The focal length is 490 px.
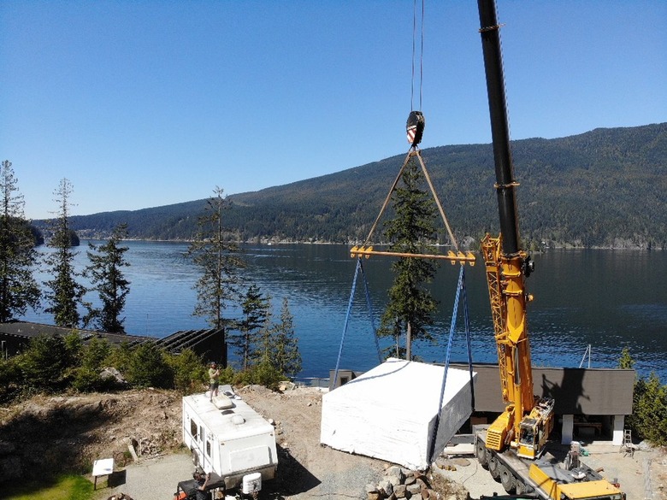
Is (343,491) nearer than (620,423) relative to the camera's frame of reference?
Yes

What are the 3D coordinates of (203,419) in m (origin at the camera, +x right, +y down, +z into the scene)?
(-3.73, 4.87, 14.08)

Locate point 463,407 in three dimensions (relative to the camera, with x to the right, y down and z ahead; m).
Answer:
(3.61, 4.35, 13.55)

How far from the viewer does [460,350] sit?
54.3 metres

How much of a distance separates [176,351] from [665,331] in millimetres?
61409

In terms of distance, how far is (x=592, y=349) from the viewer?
54.2 meters

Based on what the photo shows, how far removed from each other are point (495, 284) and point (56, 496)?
1467cm

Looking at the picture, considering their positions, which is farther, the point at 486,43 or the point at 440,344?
the point at 440,344

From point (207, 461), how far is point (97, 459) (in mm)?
4597

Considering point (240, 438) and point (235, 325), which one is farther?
point (235, 325)

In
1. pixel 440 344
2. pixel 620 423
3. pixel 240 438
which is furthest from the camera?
pixel 440 344

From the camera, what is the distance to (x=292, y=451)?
17.3m

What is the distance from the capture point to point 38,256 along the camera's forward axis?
41188 mm

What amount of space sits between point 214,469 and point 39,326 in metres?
24.1

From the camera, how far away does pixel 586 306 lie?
7781 centimetres

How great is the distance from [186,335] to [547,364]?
35.9 meters

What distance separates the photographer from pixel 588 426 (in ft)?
75.4

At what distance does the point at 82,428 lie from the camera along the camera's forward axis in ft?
56.9

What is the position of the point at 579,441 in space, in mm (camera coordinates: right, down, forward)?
(11364, 8854, 22625)

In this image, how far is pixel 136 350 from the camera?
2239 centimetres

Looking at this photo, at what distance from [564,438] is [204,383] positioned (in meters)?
16.7

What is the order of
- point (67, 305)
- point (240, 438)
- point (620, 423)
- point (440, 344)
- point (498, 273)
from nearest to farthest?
point (240, 438) → point (498, 273) → point (620, 423) → point (67, 305) → point (440, 344)

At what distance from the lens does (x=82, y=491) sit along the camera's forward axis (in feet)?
46.0
